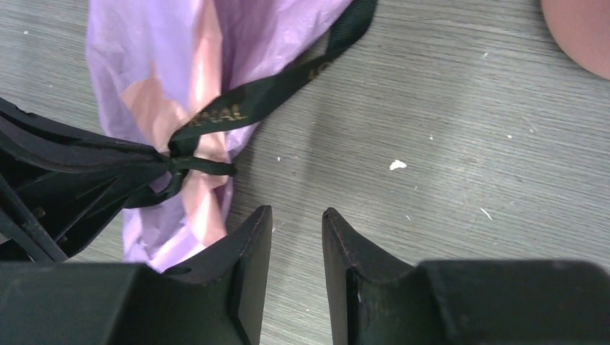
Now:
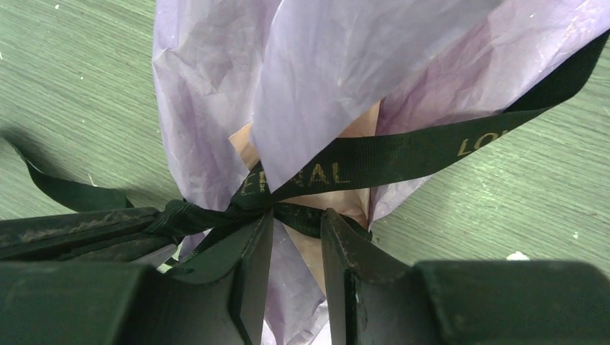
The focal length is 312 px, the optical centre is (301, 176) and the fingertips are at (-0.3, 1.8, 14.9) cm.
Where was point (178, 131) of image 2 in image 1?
[105, 98]
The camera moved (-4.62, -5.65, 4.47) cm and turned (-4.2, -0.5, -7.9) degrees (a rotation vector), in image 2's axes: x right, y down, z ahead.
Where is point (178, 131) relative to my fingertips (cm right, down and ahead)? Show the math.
In image 1: (105, 98)
Lens distortion: small
With the camera's turn undone = (105, 98) rotated by (4.2, 0.5, 7.9) degrees = (118, 47)
Parallax in y = 47 - 131 = -84 px
Pixels from centre = 47 - 176 = -129 px
Depth = (focal length * move down - pixels from centre * move ahead) / parallax = (312 * (-5.65) - (-129) * 4.47) / (-84) = (-1762.8 - (-576.63)) / (-84) = -1186.17 / (-84) = 14.1 cm
Right of the camera = (x - centre x) * depth / focal length = (178 - 301) * 14.1 / 312 = -5.6 cm
Down from the camera = (y - centre y) * depth / focal length = (131 - 176) * 14.1 / 312 = -2.0 cm
From the fingertips = (right, down, depth) - fingertips = (-5.6, -2.0, 14.1) - (-0.3, 1.8, 14.9) = (-5.3, -3.8, -0.8) cm
Between the fingers? no
